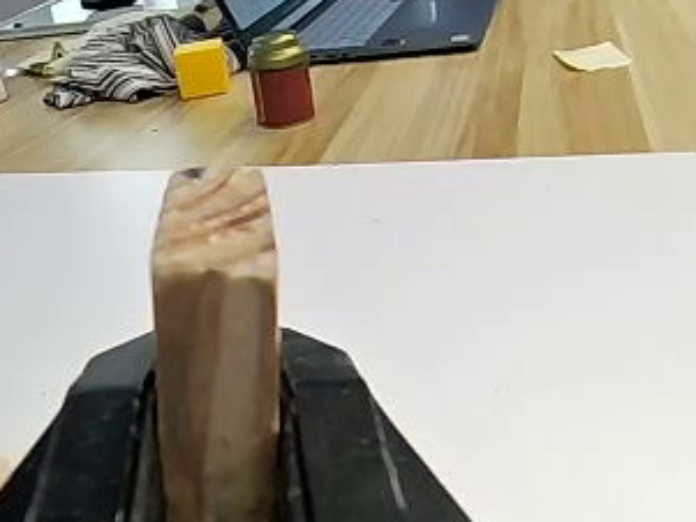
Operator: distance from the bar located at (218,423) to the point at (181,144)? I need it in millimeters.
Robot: approx. 583 mm
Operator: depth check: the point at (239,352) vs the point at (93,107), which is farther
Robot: the point at (93,107)
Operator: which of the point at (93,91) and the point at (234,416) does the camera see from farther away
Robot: the point at (93,91)
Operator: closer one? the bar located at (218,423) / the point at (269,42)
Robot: the bar located at (218,423)
